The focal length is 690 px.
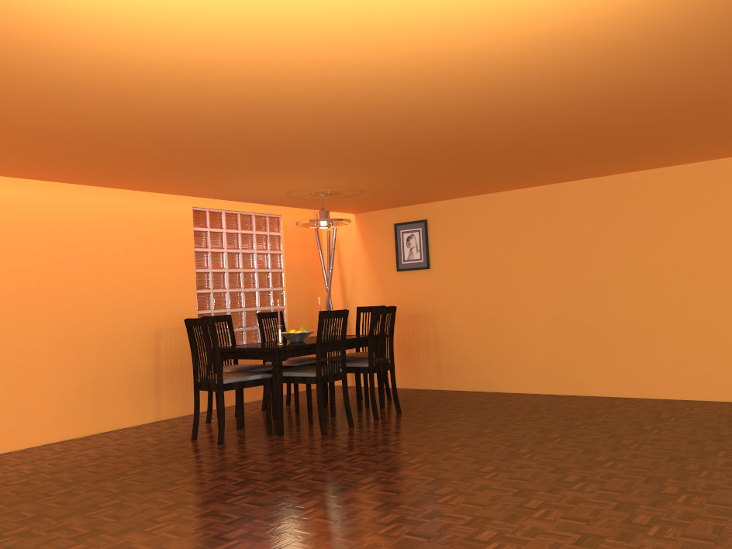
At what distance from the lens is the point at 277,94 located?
281 cm

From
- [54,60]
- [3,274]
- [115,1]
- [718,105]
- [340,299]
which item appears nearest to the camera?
[115,1]

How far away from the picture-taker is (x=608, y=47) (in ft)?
8.13

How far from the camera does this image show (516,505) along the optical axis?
276cm

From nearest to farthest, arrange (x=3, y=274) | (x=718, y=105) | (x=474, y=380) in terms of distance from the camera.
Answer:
(x=718, y=105) → (x=3, y=274) → (x=474, y=380)

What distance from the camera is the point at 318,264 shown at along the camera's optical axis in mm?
7013

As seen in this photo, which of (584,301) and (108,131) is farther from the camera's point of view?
(584,301)

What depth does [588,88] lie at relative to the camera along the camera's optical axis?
9.77 feet

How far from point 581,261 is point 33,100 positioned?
163 inches

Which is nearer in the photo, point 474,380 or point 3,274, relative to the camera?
point 3,274

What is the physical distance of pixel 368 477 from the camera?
3325mm

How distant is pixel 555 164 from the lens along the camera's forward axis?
475 centimetres

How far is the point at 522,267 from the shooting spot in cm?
579

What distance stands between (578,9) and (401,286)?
14.8ft

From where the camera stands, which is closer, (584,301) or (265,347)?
(265,347)

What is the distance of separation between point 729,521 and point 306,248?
4.95m

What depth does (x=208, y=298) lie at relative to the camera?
5.86 meters

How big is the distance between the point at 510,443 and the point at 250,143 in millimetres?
2201

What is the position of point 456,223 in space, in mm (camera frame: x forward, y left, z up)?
(6161, -807, 454)

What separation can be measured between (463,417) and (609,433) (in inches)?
42.2

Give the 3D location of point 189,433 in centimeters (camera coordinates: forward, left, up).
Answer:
(477, 123, -110)

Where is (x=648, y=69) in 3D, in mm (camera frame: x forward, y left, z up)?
(2756, -1126, 818)

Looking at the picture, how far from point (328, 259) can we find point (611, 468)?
4020 mm
